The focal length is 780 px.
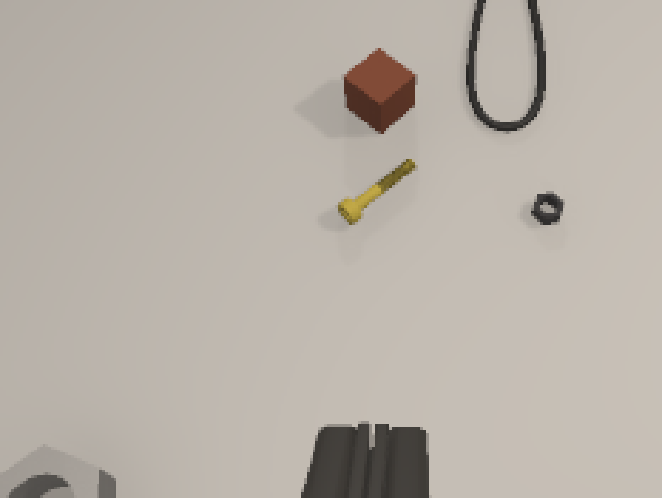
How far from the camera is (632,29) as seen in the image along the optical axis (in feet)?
1.29

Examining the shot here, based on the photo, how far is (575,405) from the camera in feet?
1.01

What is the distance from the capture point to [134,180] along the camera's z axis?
370 millimetres

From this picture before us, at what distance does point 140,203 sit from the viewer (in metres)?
0.36

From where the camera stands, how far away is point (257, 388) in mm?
323

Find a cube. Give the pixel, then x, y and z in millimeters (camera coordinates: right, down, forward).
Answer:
(379, 89), at (23, -74, 355)

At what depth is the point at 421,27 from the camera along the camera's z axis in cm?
40.2

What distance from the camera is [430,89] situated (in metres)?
0.38

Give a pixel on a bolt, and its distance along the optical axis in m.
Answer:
(373, 192), 0.349 m

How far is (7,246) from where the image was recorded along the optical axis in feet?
1.18
